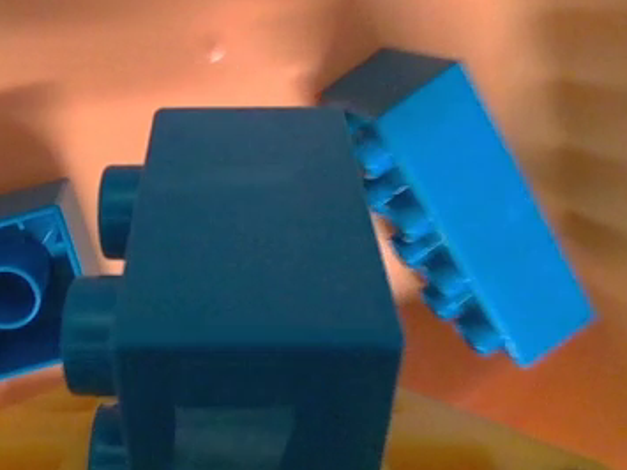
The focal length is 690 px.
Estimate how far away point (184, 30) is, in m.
0.14
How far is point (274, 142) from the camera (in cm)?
7.3
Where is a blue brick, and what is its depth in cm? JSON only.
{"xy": [246, 341], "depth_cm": 5.1}
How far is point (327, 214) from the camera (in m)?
0.06
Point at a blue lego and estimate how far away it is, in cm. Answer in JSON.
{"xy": [445, 182], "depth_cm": 12.6}
